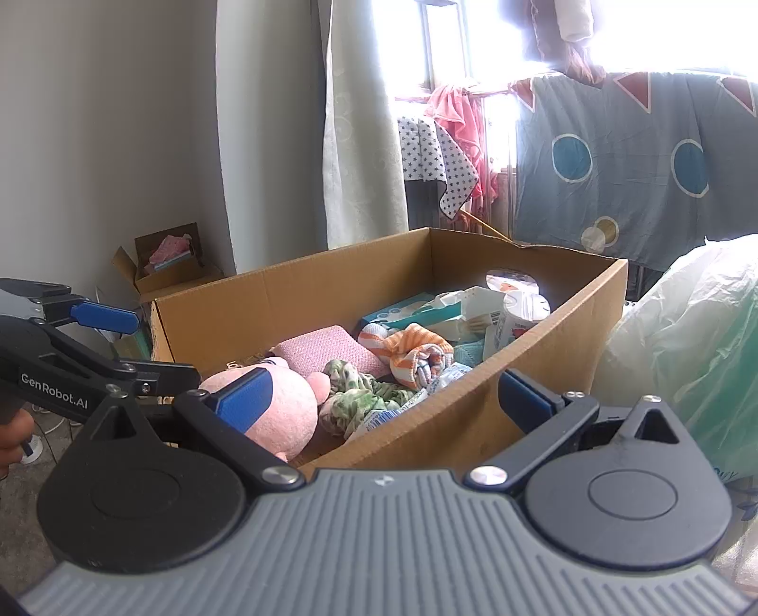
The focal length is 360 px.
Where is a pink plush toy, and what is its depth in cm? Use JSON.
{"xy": [285, 426], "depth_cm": 21.2}
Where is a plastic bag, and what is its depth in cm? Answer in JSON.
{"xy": [685, 345], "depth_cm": 15.3}
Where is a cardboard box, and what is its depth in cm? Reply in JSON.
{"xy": [230, 319], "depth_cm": 37.8}
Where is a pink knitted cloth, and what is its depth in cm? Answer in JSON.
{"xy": [309, 351], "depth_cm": 33.1}
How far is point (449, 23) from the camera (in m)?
1.76
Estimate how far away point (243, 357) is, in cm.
39.0
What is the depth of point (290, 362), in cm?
32.3
